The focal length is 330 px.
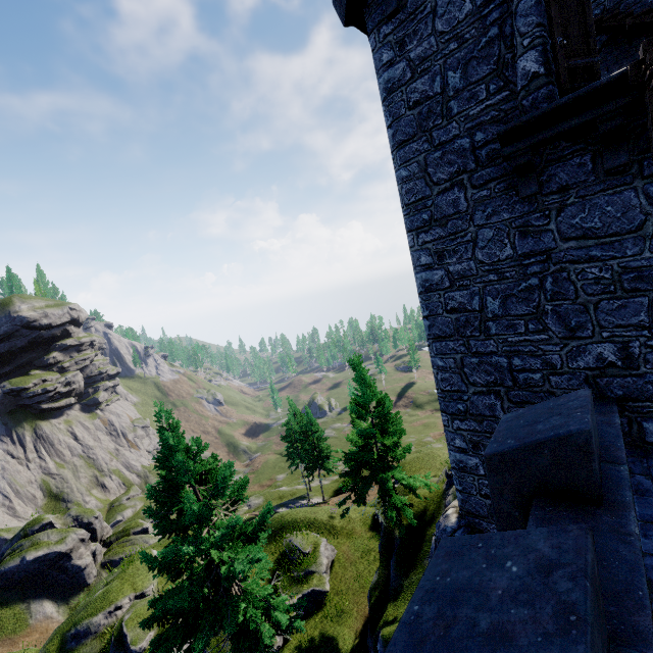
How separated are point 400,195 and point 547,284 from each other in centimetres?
407

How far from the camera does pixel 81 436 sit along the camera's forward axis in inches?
2482

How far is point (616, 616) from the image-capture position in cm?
269

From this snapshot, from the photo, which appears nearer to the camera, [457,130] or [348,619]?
[457,130]

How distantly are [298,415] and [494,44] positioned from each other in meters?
47.8

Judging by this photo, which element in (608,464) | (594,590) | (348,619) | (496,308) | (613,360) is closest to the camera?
(594,590)

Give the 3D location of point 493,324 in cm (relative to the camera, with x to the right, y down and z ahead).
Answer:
(385, -4, 753)

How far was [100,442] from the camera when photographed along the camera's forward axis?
65250 millimetres

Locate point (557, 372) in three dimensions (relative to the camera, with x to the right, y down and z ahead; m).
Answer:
(4.86, 0.98, 6.86)

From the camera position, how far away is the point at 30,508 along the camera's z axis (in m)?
50.4

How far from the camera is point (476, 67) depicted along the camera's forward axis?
264 inches

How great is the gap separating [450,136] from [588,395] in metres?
5.97

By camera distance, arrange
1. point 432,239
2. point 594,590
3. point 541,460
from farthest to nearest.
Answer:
point 432,239 → point 541,460 → point 594,590

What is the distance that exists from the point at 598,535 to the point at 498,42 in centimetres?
829

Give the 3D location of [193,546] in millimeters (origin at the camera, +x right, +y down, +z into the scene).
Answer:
(-4196, 6929, 10289)

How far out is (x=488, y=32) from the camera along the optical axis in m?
6.45

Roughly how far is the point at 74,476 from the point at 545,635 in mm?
75698

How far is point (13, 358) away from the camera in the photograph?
199ft

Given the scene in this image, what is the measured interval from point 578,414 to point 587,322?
10.4 feet

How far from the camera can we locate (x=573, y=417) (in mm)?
4098

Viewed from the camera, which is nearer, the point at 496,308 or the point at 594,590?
the point at 594,590

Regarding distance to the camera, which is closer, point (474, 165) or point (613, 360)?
point (613, 360)

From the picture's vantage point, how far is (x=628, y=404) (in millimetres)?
6188
